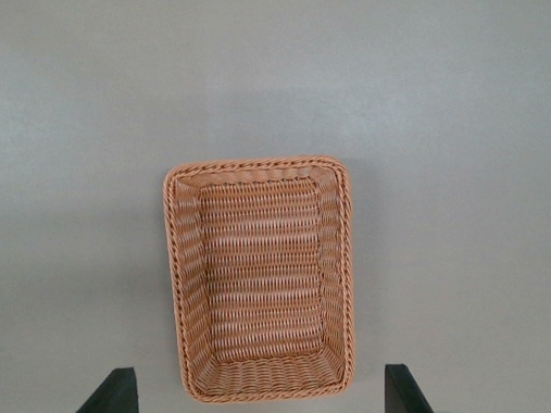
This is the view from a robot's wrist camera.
I want to know how far the surface at (174, 42) is from the camera. [cm] Answer: 58.7
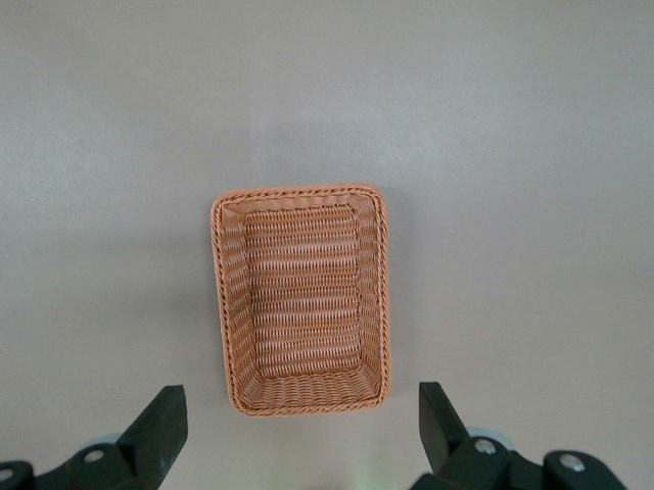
I want to know how far the surface at (159, 333) is from the camera. [cm] Answer: 63.7
